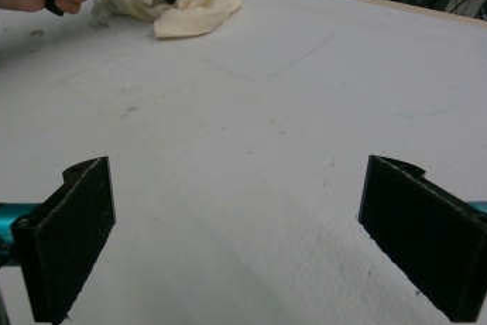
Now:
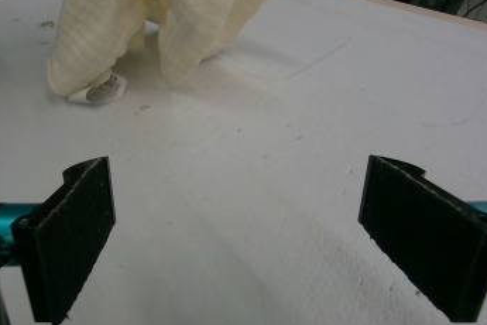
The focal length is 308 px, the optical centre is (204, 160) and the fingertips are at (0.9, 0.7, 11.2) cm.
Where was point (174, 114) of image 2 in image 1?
[161, 114]
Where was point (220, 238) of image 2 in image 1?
[205, 231]
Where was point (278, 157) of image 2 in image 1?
[261, 152]
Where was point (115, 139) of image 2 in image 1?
[103, 140]
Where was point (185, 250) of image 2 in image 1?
[171, 245]
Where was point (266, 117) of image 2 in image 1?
[249, 115]
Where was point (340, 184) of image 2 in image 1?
[322, 175]
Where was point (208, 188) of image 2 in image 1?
[193, 184]
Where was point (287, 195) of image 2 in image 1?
[269, 188]
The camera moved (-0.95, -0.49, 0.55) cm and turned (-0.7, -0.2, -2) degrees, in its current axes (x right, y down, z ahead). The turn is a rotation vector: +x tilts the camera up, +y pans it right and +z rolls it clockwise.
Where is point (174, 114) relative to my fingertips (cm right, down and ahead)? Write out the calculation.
In image 1: (161, 114)
Lens distortion: small, but the shift is too small to rely on once the turn is undone
Depth ~ 24.8 cm
Right of the camera = (x - centre x) * depth / focal length = (174 - 204) * 24.8 / 308 = -2.4 cm
Down from the camera = (y - centre y) * depth / focal length = (114 - 160) * 24.8 / 308 = -3.7 cm
From the fingertips = (right, down, depth) - fingertips = (-2.4, -3.7, 24.8) - (0.9, 0.7, 11.2) = (-3.3, -4.4, 13.6) cm
Would closing now pinch that exact spot? no
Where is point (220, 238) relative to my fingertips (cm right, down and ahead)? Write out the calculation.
In image 1: (205, 231)
Lens distortion: small, but the shift is too small to rely on once the turn is undone
Depth ~ 16.8 cm
Right of the camera = (x - centre x) * depth / focal length = (220 - 204) * 16.8 / 308 = 0.9 cm
Down from the camera = (y - centre y) * depth / focal length = (238 - 160) * 16.8 / 308 = 4.3 cm
From the fingertips = (right, down, depth) - fingertips = (0.9, 4.3, 16.8) - (0.9, 0.7, 11.2) = (0.0, 3.6, 5.6) cm
Would closing now pinch that exact spot? no
